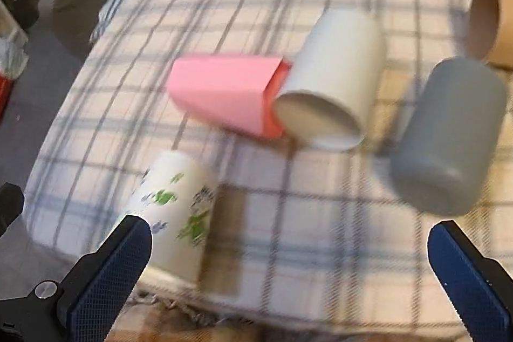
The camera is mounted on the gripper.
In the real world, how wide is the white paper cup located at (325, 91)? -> 2.5 inches
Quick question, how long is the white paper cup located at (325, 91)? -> 4.6 inches
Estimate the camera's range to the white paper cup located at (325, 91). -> 8.4 inches
